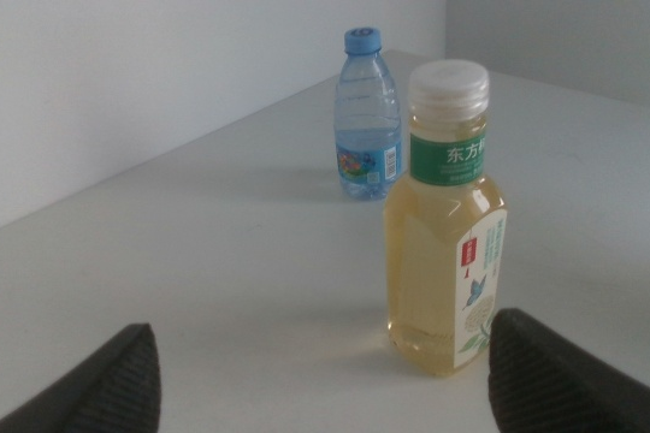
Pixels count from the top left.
Only counting the approach direction, the printed label near (478, 248) is forward of the fingertip plane by 17.3 cm.
To grasp the printed label near (478, 248), the jaws have to slide right.
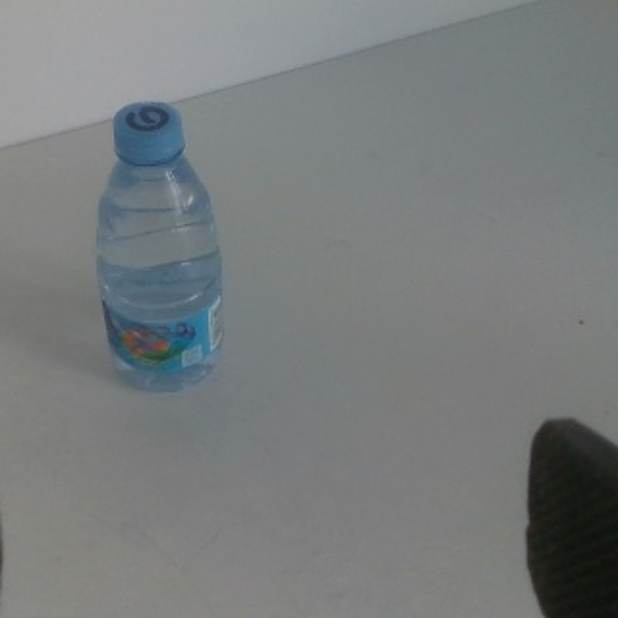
Only counting the approach direction, the cap near (147, 122) is forward of the fingertip plane by 29.0 cm.
To grasp the printed label near (155, 346), the jaws have to slide left.
